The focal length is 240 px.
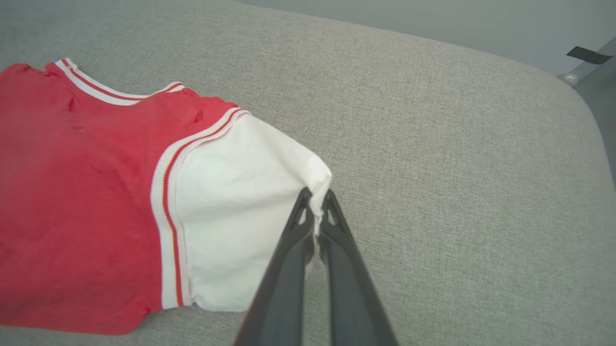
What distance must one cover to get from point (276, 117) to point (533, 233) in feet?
0.808

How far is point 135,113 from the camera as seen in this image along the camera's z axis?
18.8 cm

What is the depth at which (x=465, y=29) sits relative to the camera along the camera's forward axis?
1.374ft

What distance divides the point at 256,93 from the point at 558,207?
0.301m

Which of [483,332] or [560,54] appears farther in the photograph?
[560,54]

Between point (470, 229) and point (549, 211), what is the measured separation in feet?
0.276

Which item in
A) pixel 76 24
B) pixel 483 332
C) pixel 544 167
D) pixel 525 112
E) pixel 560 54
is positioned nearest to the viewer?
pixel 483 332

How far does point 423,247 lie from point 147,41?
348 mm

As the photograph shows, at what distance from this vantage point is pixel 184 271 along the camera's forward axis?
0.149m

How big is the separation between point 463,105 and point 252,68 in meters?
0.222

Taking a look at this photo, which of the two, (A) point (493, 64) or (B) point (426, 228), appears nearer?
(B) point (426, 228)

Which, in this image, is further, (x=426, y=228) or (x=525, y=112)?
(x=525, y=112)

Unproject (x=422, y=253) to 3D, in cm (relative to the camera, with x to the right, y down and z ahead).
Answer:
(9.0, 6.4, 18.3)

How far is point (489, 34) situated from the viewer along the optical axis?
1.353ft

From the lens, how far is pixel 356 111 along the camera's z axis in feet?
0.749

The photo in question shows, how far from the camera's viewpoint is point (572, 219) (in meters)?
0.201

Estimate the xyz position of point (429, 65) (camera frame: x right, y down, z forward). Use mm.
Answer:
(138, -121, 264)

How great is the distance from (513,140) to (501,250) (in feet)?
0.370

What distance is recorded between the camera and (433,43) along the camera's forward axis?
28.7 centimetres

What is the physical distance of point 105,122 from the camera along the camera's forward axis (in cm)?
18.9

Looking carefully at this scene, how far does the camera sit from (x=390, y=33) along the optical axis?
0.289m

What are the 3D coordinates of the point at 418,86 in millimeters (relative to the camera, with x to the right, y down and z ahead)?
(118, -90, 247)

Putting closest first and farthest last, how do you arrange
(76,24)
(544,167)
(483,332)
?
(483,332) → (544,167) → (76,24)
